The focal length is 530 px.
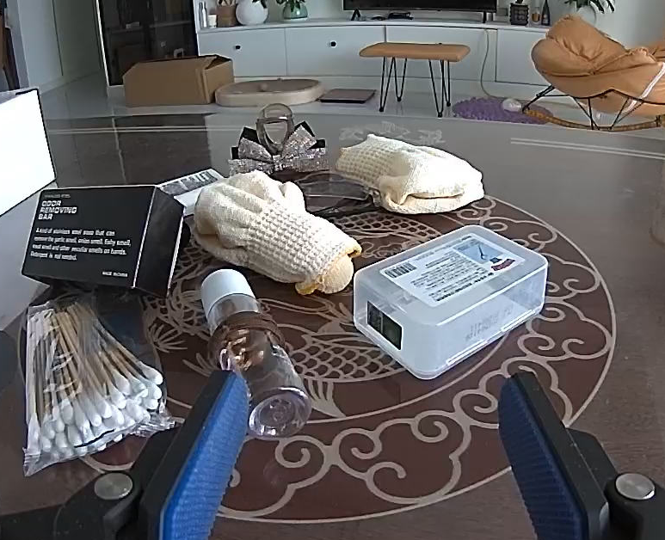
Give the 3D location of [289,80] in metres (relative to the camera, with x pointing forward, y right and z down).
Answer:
(2.891, -0.254, -1.075)

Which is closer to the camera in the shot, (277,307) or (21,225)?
(277,307)

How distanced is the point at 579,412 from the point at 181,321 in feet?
0.70

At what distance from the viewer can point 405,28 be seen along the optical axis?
2.65 m

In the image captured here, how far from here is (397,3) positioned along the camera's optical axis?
2.71 m

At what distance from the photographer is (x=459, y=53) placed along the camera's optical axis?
2302mm

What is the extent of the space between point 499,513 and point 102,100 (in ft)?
12.03

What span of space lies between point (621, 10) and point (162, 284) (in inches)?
117.46

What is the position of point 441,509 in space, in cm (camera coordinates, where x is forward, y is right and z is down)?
(18.3, 4.0, 9.1)

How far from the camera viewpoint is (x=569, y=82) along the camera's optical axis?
5.731ft

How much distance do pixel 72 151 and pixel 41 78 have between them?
4.21 meters

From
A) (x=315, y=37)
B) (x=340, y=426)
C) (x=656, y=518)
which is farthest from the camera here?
(x=315, y=37)

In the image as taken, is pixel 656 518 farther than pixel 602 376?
No

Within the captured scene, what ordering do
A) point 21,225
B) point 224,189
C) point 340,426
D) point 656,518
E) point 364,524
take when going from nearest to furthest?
point 656,518 < point 364,524 < point 340,426 < point 224,189 < point 21,225

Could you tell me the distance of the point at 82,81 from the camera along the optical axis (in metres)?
3.96

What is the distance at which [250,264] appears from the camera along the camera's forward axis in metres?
0.32

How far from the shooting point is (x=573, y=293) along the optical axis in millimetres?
294

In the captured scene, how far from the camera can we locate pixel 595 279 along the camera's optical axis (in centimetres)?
30.6

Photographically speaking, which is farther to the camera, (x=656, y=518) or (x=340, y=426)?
(x=340, y=426)

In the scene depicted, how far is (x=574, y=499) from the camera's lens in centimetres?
7.3

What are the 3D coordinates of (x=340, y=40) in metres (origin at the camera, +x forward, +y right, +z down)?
(2.783, 0.031, -1.278)

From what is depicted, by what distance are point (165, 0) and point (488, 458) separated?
139.84 inches

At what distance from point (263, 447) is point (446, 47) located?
2516 mm
